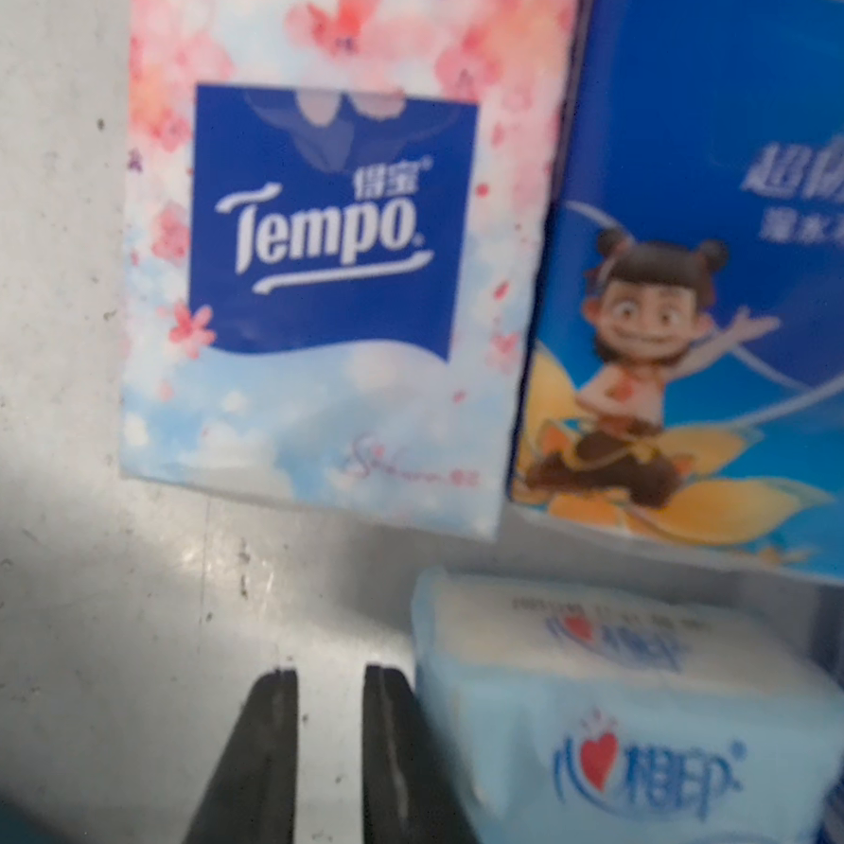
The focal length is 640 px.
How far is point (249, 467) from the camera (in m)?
0.08
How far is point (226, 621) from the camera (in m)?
0.12
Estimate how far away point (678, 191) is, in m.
0.07
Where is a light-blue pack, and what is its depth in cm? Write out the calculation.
Pixel: (641, 735)
Opposite edges: (436, 735), (833, 780)
Size in pixels = sqrt((833 - 436)^2 + (780 - 735)^2) = 400 px
True size ≈ 4.6 cm
Distance from the camera = focal length * true size / size in pixels = 640 * 4.6 / 400 = 7.4 cm
